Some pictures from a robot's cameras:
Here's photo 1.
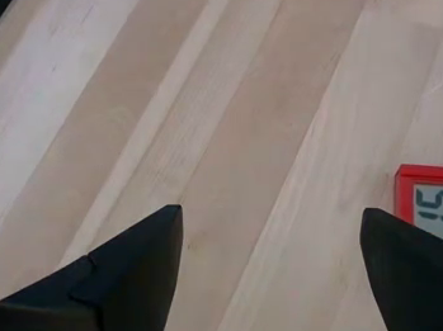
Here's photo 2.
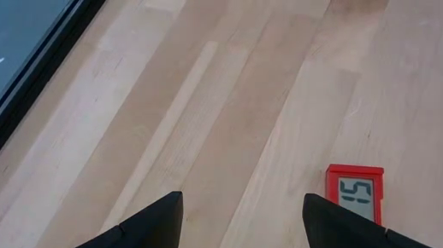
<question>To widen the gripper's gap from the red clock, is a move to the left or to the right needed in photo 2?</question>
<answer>Left.</answer>
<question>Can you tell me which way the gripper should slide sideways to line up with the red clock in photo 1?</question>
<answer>Right.</answer>
